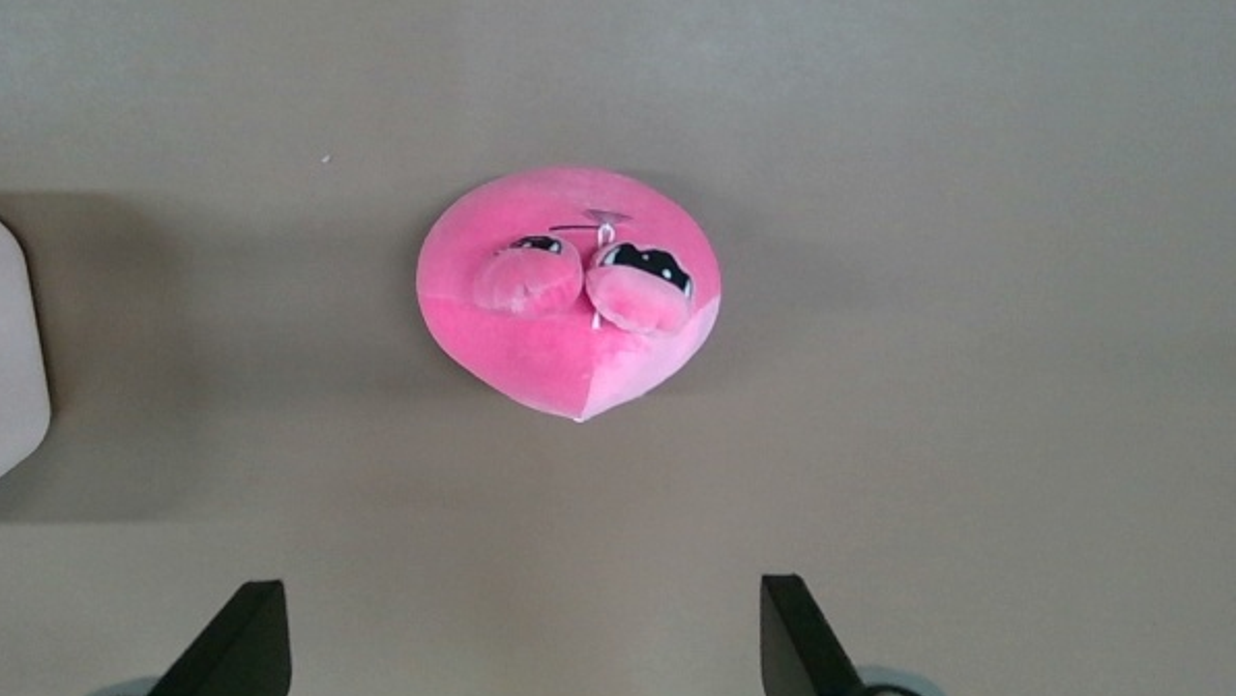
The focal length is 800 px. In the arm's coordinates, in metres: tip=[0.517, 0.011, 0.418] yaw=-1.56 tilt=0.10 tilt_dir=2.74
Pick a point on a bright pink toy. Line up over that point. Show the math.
Bright pink toy: pixel (566, 282)
Spot straight below the gripper: (572, 307)
Gap right in the image ≈ -0.002 m
Gap up in the image ≈ 0.019 m
Image right, in the arm's axes = (cos(yaw), sin(yaw)) = (cos(-1.56), sin(-1.56)) = (0.011, -1.000)
Image up, in the arm's axes = (-sin(yaw), cos(yaw)) = (1.000, 0.011)
Move = gap right × image right + gap up × image up = -0.002 × (0.011, -1.000) + 0.019 × (1.000, 0.011) = (0.019, 0.002) m
New position = tip + move = (0.517, 0.011) + (0.019, 0.002) = (0.536, 0.013) m
Distance to move = √(0.019² + 0.002²) = 0.019 m
Lined up before moving (within 0.02 m)? 0.019 < 0.02, so yes
